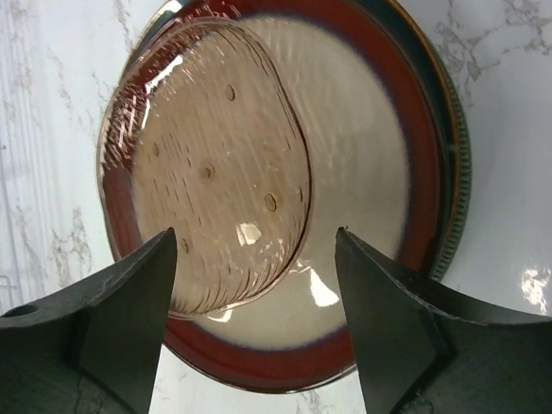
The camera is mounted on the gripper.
How far does the arm still need to advance before the fingertips are even with the reddish-brown plate @ (366, 178) (meters)?
Answer: 0.025
Left or right: which way must the jaws travel to line up with the reddish-brown plate @ (366, 178)?
Answer: right
